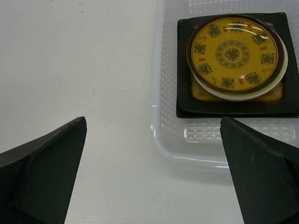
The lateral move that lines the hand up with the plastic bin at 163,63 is 1.8 centimetres right.
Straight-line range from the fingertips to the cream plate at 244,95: 24.6 centimetres.
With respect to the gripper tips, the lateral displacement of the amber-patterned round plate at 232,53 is 13.5 centimetres right.
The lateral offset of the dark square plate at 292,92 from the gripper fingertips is 22.5 centimetres right.
